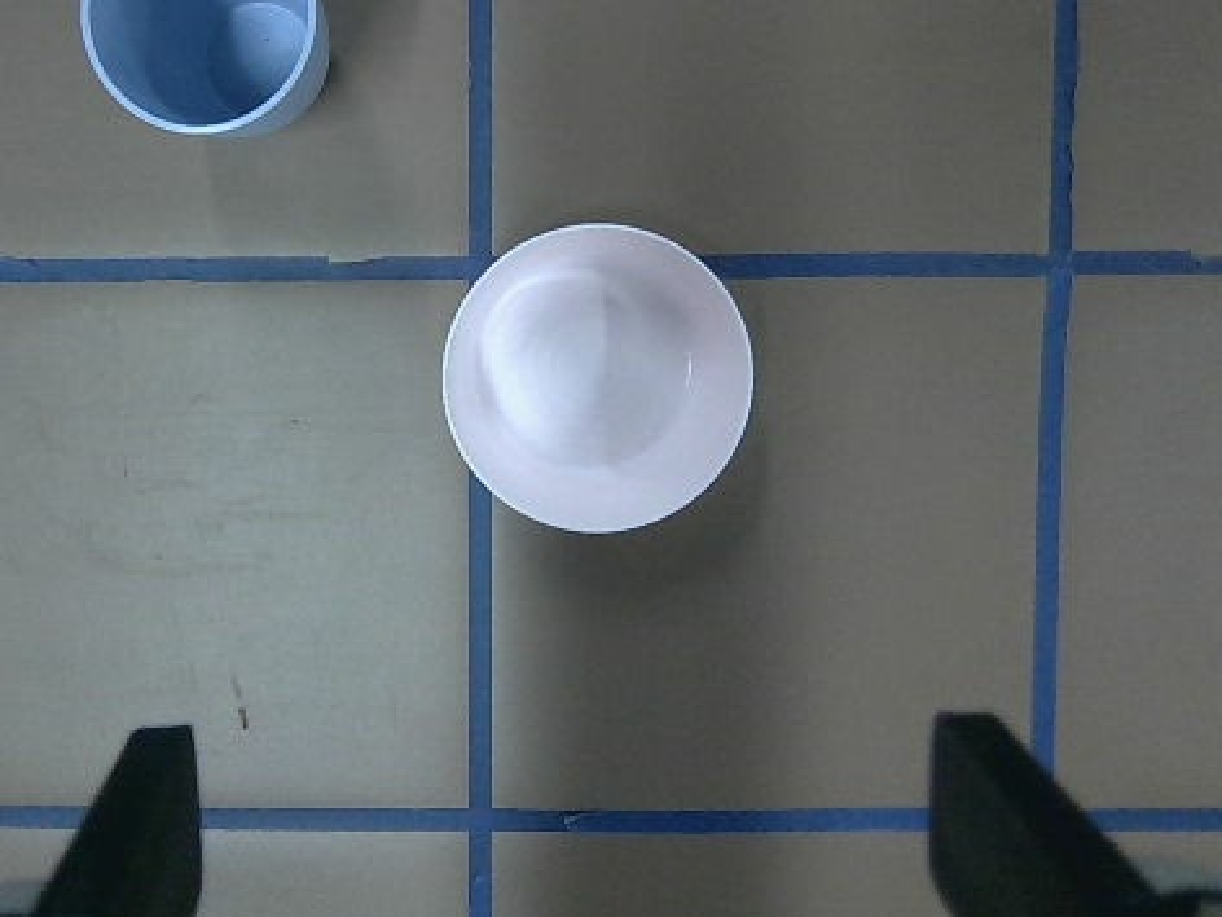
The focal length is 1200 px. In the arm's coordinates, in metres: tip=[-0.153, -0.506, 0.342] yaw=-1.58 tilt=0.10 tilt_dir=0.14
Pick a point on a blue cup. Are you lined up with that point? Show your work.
Blue cup: pixel (205, 32)
Going straight down, the gripper lands at: (512, 437)
Gap right in the image: about -0.123 m
Gap up in the image: about 0.171 m
Image right, in the arm's axes = (cos(yaw), sin(yaw)) = (cos(-1.58), sin(-1.58)) = (-0.009, -1.000)
Image up, in the arm's axes = (-sin(yaw), cos(yaw)) = (1.000, -0.009)
Move = gap right * image right + gap up * image up = -0.123 * (-0.009, -1.000) + 0.171 * (1.000, -0.009) = (0.172, 0.121) m
New position = tip + move = (-0.153, -0.506) + (0.172, 0.121) = (0.019, -0.385) m
Length of the move = sqrt(0.172^2 + 0.121^2) = 0.210 m
Lined up (within 0.02 m)? 0.210 >= 0.02, so no
